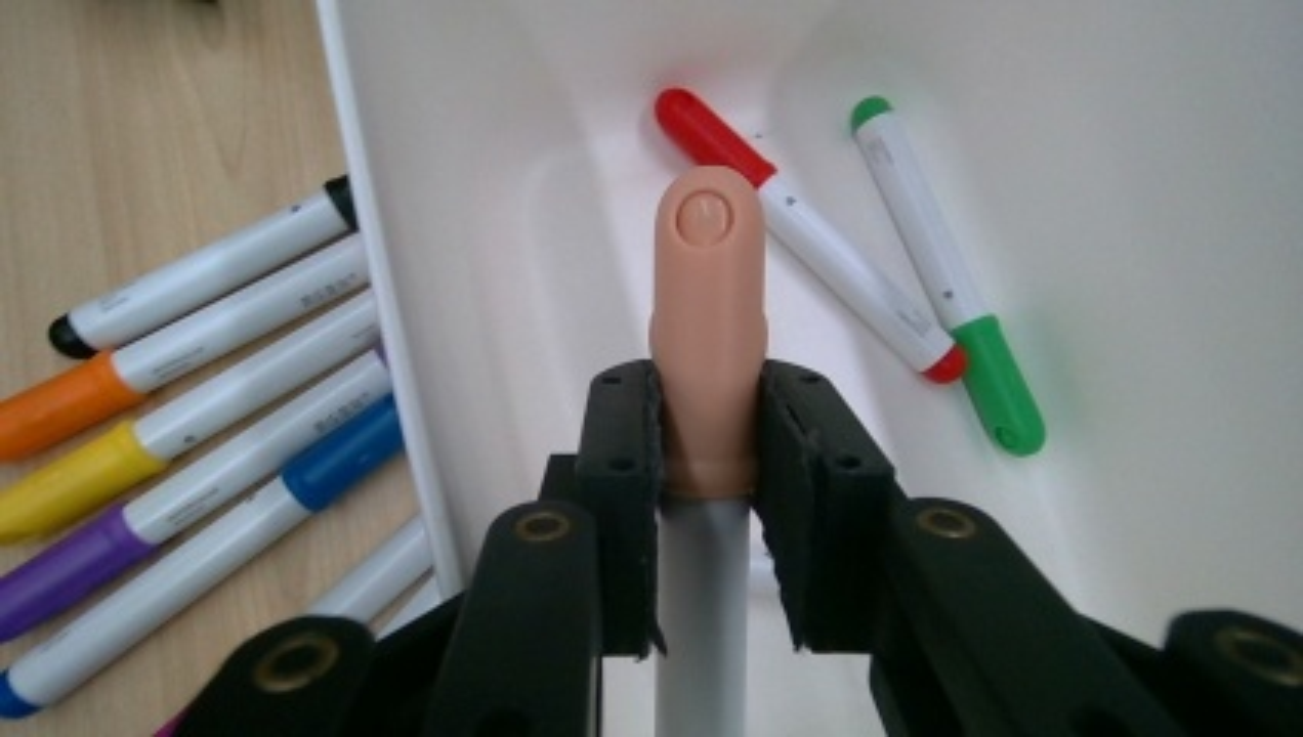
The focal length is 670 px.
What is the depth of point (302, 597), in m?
0.197
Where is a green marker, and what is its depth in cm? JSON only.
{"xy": [938, 262], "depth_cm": 22.3}
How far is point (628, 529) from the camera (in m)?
0.074
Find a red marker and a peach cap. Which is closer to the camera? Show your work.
Red marker: pixel (800, 231), depth ~ 21.5 cm
Peach cap: pixel (708, 262), depth ~ 9.8 cm
Depths: 9.8 < 21.5
Answer: peach cap
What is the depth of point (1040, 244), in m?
0.207
